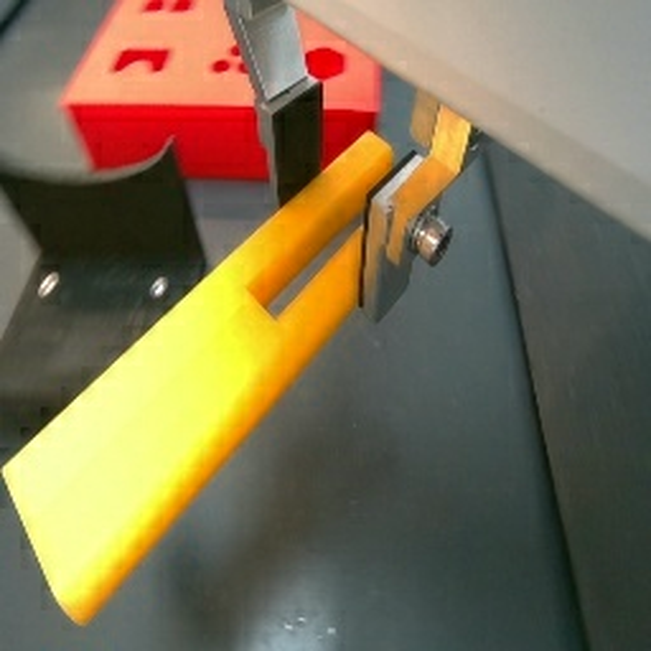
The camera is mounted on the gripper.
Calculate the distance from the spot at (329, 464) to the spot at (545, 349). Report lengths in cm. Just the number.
13.1
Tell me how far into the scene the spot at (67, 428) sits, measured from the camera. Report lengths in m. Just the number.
0.113
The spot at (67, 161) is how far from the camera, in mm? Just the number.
336
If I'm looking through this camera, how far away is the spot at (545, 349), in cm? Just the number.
22.3
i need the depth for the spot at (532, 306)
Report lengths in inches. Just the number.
9.3
